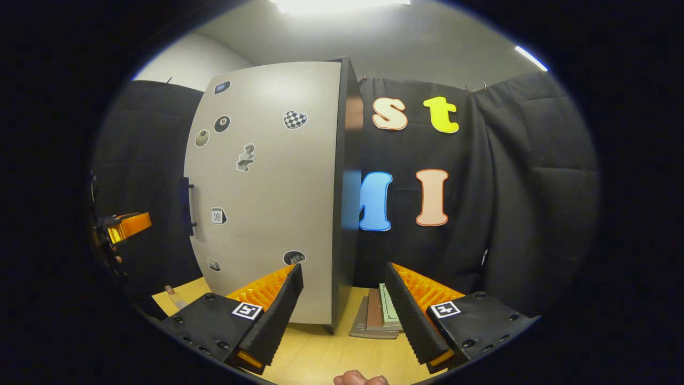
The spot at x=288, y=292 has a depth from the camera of 10.5 cm.
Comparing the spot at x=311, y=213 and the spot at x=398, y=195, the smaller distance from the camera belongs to the spot at x=311, y=213.
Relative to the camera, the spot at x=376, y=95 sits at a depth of 79.1 cm.
